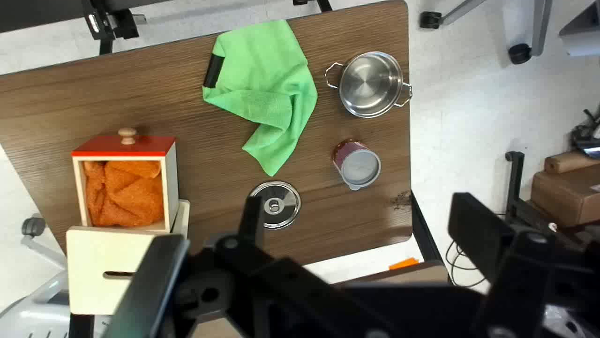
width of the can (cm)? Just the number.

6.5

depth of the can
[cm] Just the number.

55.4

